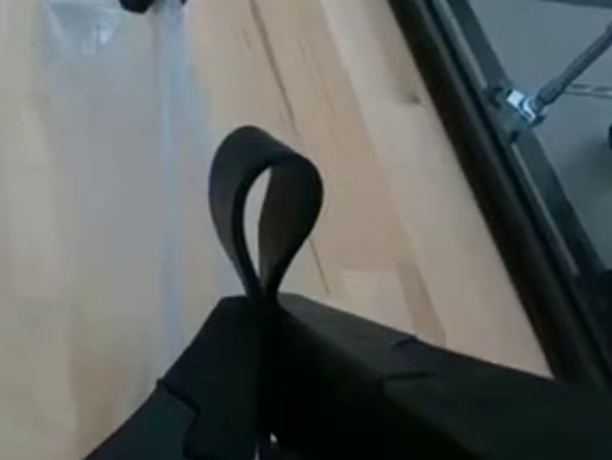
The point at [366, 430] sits 70 mm from the camera.
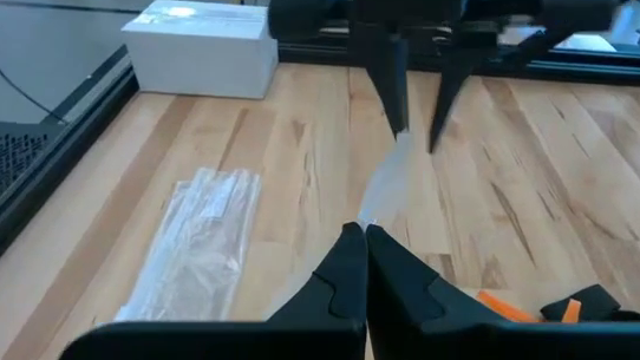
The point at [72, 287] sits 288 mm from the camera.
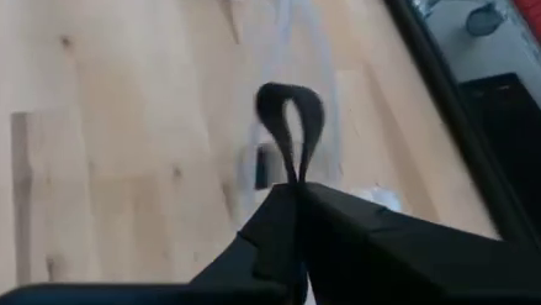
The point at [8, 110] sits 258 mm from the camera.
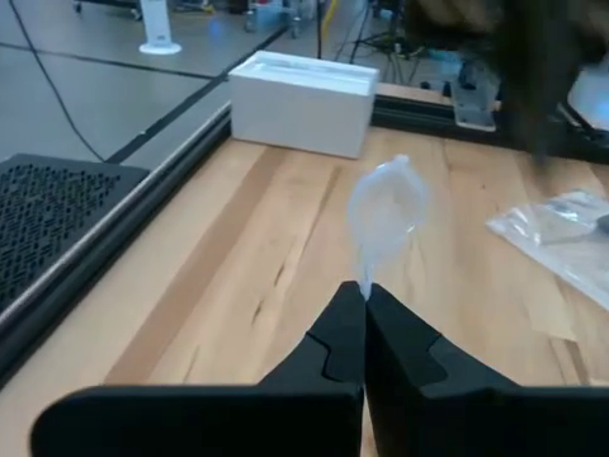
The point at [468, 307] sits 313 mm from the camera.
